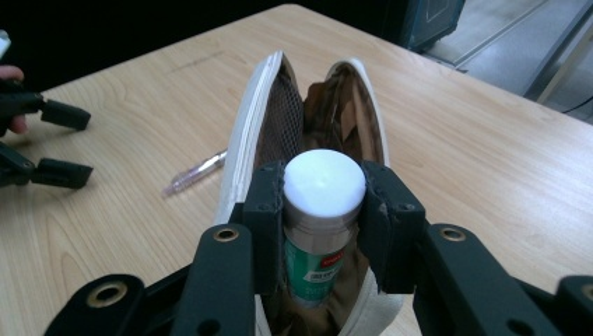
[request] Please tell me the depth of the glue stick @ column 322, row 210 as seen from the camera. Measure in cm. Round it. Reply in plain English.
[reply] In this image, the depth of the glue stick @ column 322, row 210 is roughly 8 centimeters.
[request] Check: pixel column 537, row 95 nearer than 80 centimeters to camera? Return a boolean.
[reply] false
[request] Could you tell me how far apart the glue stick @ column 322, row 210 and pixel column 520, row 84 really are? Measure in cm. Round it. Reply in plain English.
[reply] The vector from the glue stick @ column 322, row 210 to pixel column 520, row 84 has a length of 186 centimeters.
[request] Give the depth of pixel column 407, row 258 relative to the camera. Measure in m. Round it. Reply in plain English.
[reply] The z-distance from the camera to pixel column 407, row 258 is 0.08 meters.
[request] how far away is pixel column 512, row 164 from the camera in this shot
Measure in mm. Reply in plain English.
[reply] From the viewpoint of this photo, pixel column 512, row 164 is 293 millimeters away.
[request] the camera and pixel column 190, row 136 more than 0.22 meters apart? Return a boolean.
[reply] true
